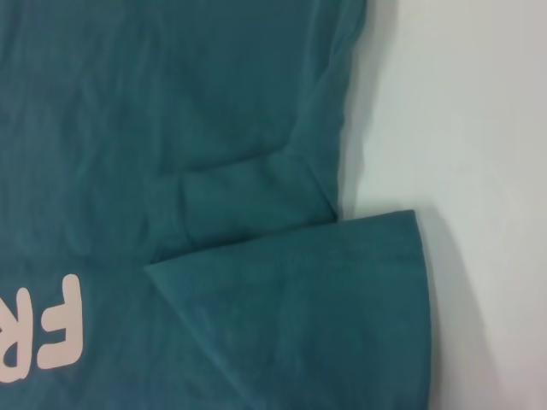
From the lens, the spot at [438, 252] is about 215 millimetres away.
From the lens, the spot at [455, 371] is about 204 millimetres away.
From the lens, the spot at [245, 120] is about 266 millimetres away.
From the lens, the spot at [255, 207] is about 248 millimetres away.
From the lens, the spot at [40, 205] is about 309 millimetres away.
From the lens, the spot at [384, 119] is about 236 millimetres away.
